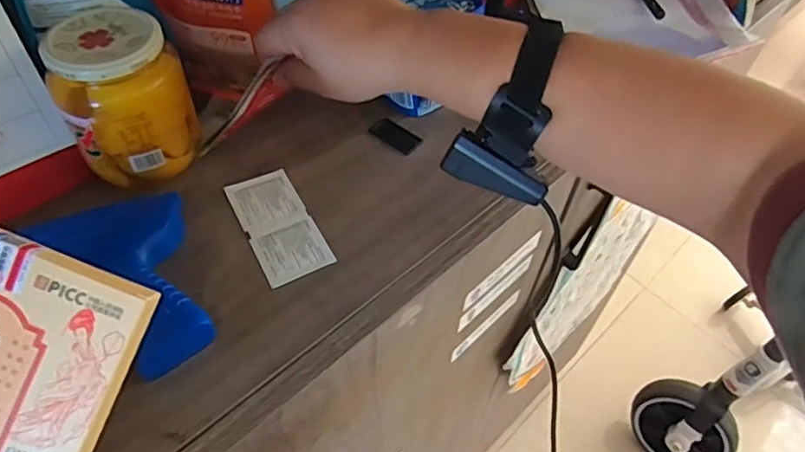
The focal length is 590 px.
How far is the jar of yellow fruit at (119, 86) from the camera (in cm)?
41.3
